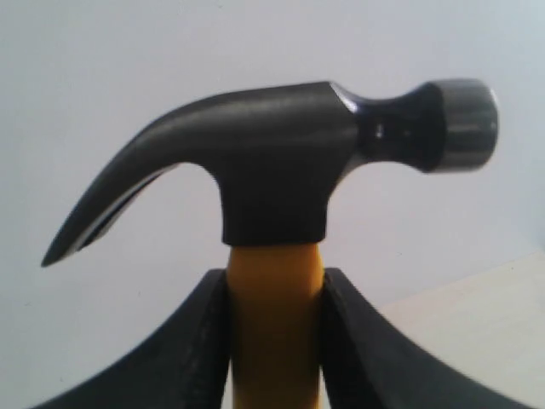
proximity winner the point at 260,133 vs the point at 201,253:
point at 260,133
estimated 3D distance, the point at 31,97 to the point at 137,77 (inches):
3.7
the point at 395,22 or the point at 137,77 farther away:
point at 395,22
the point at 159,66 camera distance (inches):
16.3
